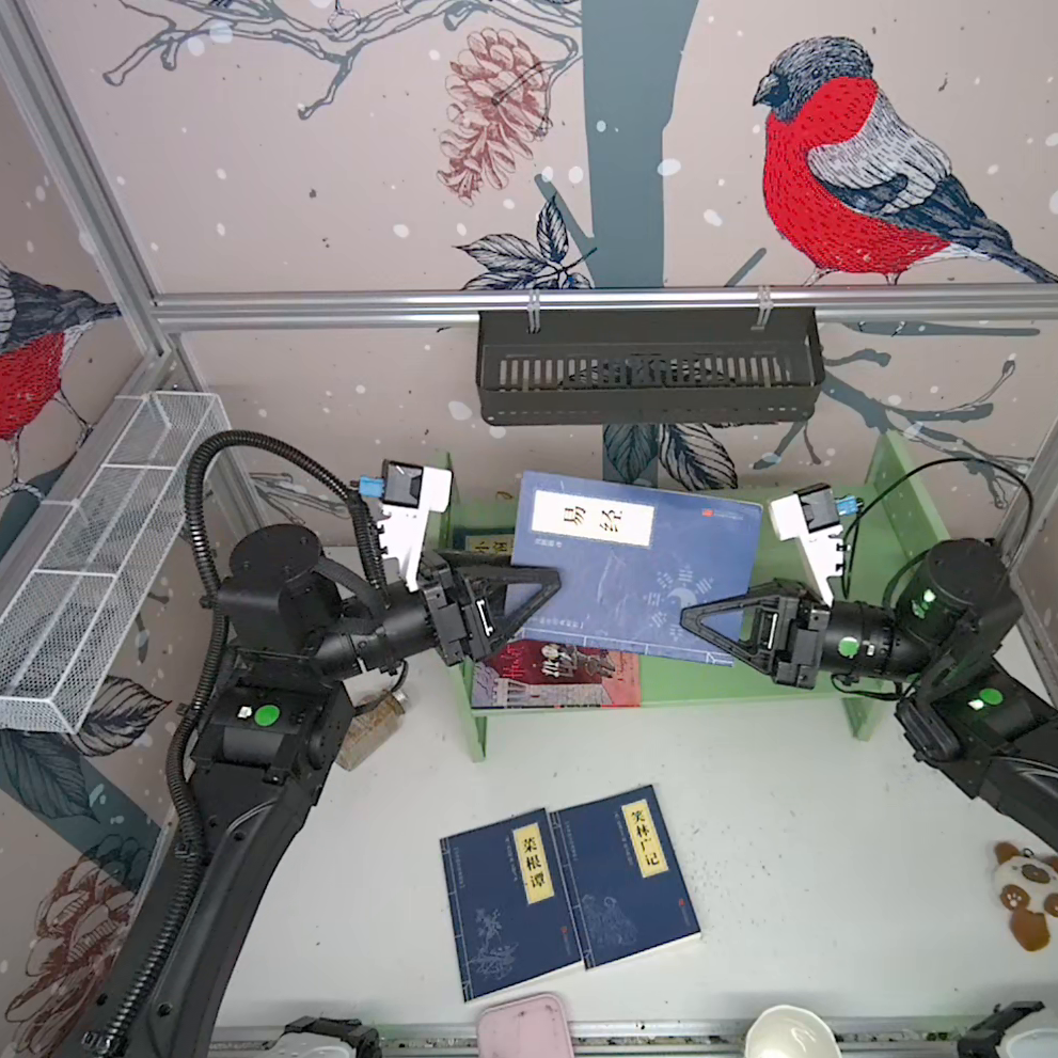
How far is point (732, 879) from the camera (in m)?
0.89
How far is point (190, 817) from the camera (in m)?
0.45
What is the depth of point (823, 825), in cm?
93.1
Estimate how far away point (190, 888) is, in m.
0.43
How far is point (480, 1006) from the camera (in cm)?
80.6
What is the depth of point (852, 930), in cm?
85.7
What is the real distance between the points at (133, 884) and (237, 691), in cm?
57.2
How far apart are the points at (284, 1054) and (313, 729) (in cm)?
28.1
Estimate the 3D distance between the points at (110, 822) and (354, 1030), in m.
0.43
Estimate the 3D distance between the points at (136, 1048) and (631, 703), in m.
0.58
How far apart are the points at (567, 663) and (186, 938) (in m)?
0.55
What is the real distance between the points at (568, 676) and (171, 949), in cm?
55.0
